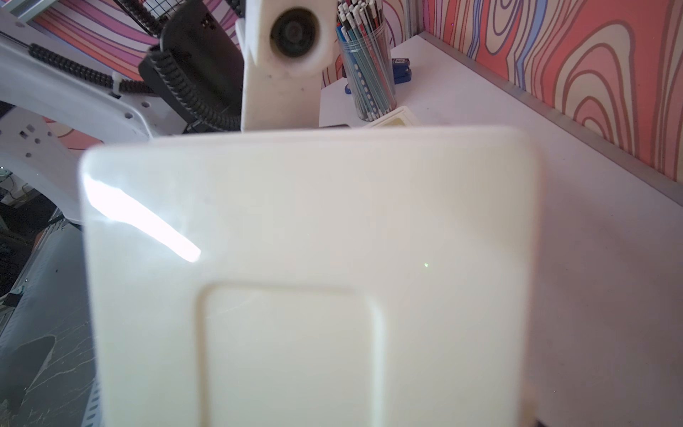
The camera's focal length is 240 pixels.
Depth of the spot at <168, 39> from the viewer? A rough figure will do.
I'd estimate 162 millimetres.
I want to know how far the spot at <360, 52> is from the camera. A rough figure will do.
I'd say 406 millimetres.
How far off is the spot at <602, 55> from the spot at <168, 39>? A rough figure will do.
Approximately 472 millimetres.
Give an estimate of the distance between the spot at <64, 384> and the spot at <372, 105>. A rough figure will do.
It comes to 725 millimetres.
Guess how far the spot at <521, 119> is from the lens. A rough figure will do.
Estimated at 391 millimetres.
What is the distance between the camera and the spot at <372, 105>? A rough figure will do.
Around 478 millimetres.
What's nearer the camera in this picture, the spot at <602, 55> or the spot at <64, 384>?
That's the spot at <602, 55>.
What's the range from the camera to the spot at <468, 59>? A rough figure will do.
Close to 512 millimetres.
